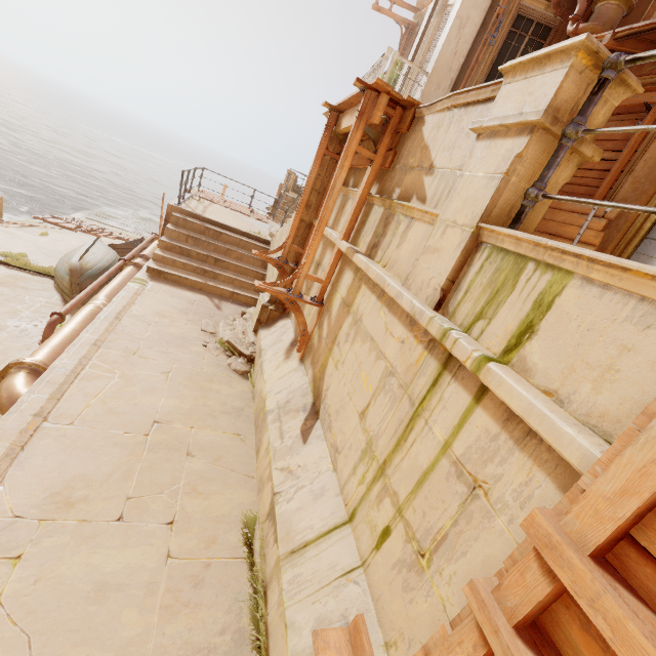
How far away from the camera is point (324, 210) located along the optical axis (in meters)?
4.17

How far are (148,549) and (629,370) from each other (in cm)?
371

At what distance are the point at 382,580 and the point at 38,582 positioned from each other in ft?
8.40

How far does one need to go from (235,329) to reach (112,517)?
13.8 feet

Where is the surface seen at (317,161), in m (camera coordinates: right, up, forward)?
(-0.18, 2.78, 5.46)

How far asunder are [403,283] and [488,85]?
165 cm

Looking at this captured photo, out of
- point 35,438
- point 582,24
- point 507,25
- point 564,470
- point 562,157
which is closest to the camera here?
point 564,470

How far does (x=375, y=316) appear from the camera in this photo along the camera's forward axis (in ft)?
10.7

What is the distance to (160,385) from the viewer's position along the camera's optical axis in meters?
4.80

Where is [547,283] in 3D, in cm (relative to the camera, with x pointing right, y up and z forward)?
(113, 23, 169)

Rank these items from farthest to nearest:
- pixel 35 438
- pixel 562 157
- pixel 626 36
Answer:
pixel 626 36, pixel 35 438, pixel 562 157

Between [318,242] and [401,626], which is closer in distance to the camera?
[401,626]

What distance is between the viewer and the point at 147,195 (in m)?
43.7

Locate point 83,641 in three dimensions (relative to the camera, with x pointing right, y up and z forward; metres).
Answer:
(-1.71, -2.19, 2.29)

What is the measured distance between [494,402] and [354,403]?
1574 mm

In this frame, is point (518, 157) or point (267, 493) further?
point (267, 493)

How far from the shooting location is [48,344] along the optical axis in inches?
221

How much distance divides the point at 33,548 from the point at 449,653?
124 inches

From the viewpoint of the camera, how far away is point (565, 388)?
1.48 meters

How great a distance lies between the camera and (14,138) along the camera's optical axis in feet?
139

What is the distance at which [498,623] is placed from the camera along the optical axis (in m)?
1.20

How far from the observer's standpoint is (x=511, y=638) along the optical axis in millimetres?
1168

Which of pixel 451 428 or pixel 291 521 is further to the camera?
pixel 291 521
